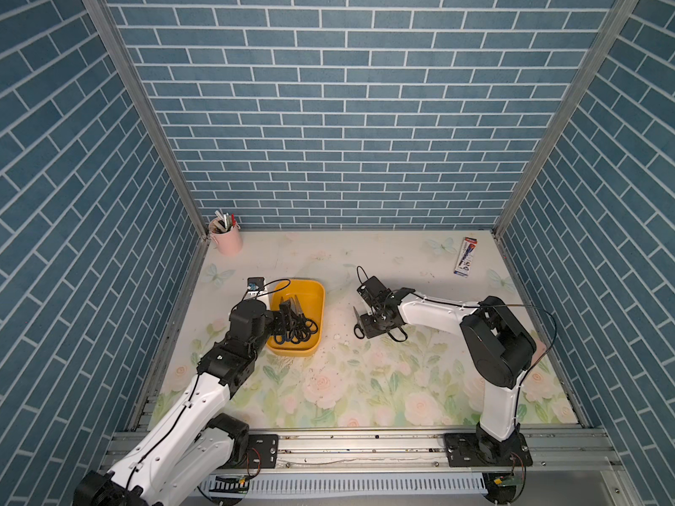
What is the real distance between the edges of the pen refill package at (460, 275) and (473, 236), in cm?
19.1
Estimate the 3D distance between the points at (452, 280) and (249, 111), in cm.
85.4
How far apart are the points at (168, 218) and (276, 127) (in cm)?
47.2
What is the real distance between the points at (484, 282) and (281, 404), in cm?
77.9
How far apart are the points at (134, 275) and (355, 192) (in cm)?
73.6
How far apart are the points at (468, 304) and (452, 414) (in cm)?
41.0
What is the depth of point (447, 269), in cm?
111.9
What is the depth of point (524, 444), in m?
0.759
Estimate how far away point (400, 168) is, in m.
1.052
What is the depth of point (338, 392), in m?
0.845
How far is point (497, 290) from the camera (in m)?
1.068
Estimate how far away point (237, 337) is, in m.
0.591
